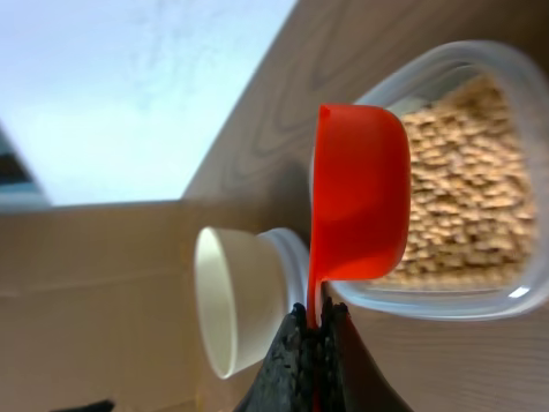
1. what's the real distance the surface at x=339, y=311 to the surface at x=190, y=173
Use cm. Roughly is fine. Spell it out.
Ninety-three centimetres.
2. I want to know how far the surface at x=190, y=173 is from the camera. Use cm. Roughly is fine. Spell it out.
Ninety-eight centimetres.
3. From this vantage point, how far off is the surface at x=136, y=117 (cm)? Roughly is fine. Spell it out.
Sixty-five centimetres.
4. Depth comparison between the surface at x=339, y=311 and the surface at x=111, y=190: which is farther?
The surface at x=111, y=190.
5. Can you measure the surface at x=136, y=117 to the surface at x=99, y=336 (cm)? Roughly is fine. Spell it out.
Seventy-two centimetres.
6. Please estimate how far the surface at x=99, y=382 lies from the surface at x=70, y=397. Use cm. Roughly is fine. Spell it out.
Seven centimetres.
7. Tell me the distance from the camera to the surface at x=99, y=382. Use cm. Roughly is fine. Spell it out.
One hundred six centimetres.
8. From this vantage point, how far off is the surface at x=99, y=336 (cm)? Roughly is fine. Spell it out.
One hundred eight centimetres.
